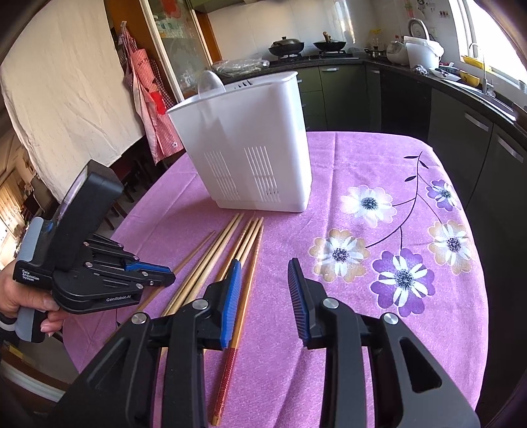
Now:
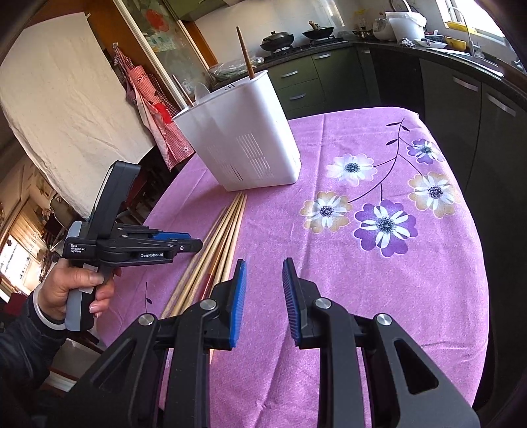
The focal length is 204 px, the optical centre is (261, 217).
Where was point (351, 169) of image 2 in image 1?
[368, 205]
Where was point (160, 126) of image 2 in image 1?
[152, 116]
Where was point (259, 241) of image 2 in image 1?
[257, 281]
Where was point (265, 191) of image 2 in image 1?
[266, 217]
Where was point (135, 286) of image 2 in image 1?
hidden
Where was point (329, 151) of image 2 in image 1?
[343, 178]
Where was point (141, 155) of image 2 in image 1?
[129, 144]
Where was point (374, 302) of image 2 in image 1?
hidden
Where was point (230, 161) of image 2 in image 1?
[229, 175]
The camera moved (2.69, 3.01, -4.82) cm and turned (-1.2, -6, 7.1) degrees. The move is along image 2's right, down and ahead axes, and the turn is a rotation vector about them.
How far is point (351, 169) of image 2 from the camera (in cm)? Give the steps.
In image 1: (368, 205)
Lens distortion: too large to triangulate
Estimated depth ≈ 25.9 cm
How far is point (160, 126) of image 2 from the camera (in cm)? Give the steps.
In image 1: (152, 116)
Lens distortion: too large to triangulate
Estimated depth ≈ 110.5 cm
